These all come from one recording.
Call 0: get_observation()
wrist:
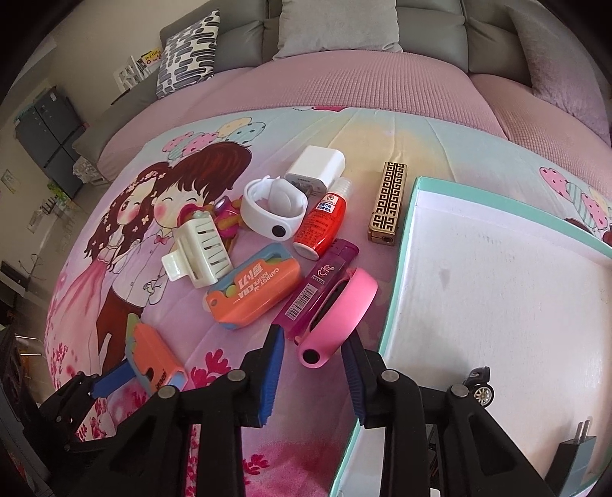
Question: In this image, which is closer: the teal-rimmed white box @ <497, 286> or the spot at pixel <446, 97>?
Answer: the teal-rimmed white box @ <497, 286>

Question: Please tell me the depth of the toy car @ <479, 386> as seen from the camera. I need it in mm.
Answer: approx. 84 millimeters

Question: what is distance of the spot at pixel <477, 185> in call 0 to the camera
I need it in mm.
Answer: approx. 172 millimeters

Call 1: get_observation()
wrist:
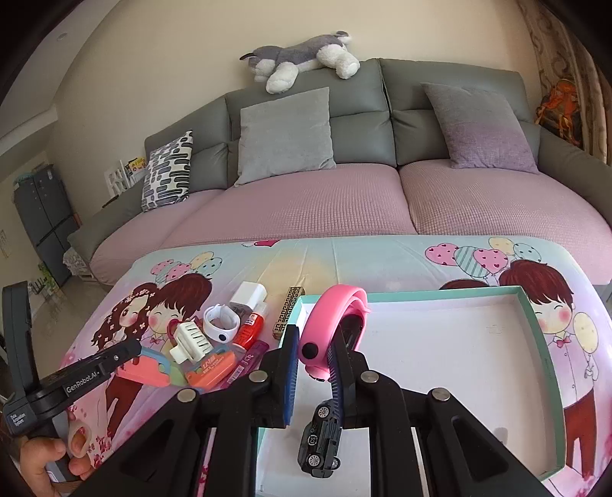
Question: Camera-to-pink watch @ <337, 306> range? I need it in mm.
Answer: approx. 114 millimeters

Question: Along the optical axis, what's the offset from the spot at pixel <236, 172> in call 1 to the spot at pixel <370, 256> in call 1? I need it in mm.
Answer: approx. -674 millimeters

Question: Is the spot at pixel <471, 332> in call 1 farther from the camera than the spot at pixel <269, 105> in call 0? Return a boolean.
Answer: false

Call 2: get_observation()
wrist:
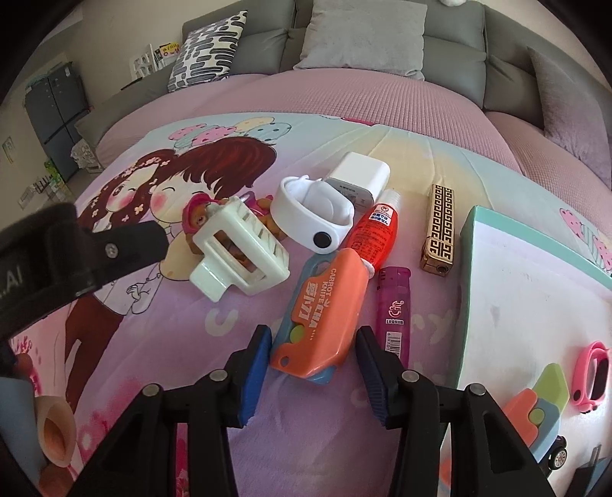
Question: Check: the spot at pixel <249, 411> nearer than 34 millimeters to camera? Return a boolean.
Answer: false

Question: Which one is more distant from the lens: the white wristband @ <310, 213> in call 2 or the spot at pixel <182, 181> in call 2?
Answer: the spot at pixel <182, 181> in call 2

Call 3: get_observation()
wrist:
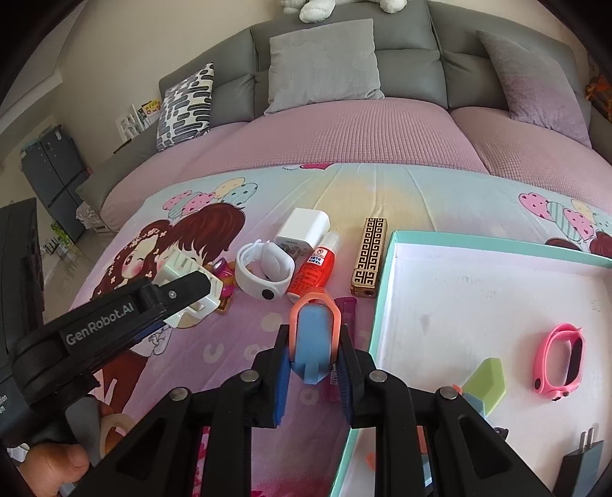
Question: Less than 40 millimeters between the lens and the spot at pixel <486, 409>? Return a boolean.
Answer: false

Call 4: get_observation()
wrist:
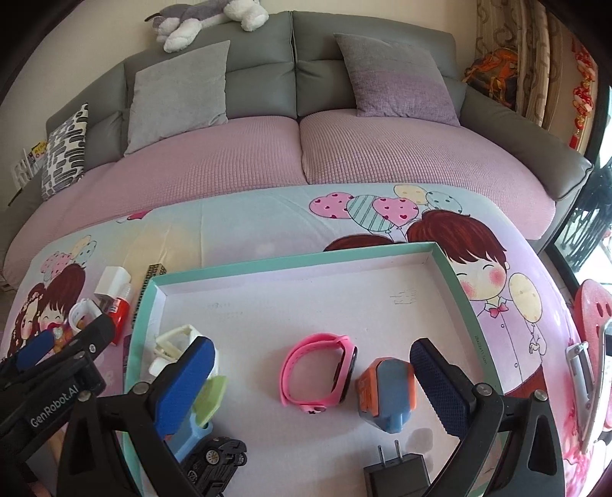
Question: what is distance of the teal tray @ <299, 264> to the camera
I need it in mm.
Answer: approx. 214 millimeters

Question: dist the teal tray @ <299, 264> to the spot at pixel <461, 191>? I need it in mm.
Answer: approx. 319 millimeters

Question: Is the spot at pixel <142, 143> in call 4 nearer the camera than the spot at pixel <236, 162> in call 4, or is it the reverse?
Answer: the spot at pixel <236, 162> in call 4

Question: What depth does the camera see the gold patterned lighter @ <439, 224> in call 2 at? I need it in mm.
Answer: approx. 144 millimeters

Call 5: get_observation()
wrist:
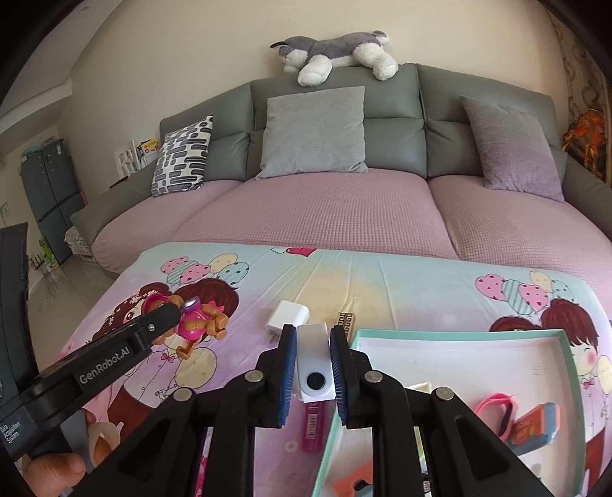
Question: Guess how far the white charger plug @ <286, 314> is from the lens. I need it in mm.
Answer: approx. 283 millimeters

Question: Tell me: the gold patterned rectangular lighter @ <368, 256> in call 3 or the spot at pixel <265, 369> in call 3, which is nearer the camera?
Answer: the spot at pixel <265, 369> in call 3

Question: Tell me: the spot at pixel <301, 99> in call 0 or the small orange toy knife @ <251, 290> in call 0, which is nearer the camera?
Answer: the small orange toy knife @ <251, 290> in call 0

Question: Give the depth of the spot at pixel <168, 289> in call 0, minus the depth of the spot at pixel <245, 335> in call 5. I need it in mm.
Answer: -99 millimeters

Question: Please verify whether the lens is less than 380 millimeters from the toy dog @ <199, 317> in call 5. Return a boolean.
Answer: true

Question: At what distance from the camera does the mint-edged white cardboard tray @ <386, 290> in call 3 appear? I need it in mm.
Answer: approx. 158 millimeters

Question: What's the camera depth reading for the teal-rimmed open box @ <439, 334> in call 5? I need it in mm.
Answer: approx. 219 millimeters

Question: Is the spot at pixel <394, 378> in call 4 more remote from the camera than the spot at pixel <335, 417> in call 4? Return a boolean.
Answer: false

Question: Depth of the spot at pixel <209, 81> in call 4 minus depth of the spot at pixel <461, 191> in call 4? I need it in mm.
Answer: approx. 215 millimeters

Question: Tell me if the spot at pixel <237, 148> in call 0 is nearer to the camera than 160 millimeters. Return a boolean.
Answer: false

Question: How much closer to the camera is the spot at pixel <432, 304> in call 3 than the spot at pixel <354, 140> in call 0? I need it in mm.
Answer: 66 millimeters

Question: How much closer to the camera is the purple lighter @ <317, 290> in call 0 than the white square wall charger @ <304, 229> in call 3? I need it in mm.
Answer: 63 millimeters

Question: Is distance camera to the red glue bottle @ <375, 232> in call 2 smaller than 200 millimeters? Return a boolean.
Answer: true

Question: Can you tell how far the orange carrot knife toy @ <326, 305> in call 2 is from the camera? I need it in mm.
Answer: approx. 107 millimeters

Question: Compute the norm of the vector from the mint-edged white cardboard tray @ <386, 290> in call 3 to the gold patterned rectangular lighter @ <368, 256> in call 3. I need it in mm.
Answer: approx. 44 millimeters

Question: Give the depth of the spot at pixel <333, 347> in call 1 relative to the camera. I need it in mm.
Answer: approx. 98 millimeters

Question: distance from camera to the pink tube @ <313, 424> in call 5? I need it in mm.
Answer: approx. 190 millimeters

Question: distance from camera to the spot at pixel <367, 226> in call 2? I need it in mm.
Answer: approx. 144 millimeters

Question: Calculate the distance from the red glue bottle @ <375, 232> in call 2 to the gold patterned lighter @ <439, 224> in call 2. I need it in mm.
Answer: approx. 50 millimeters

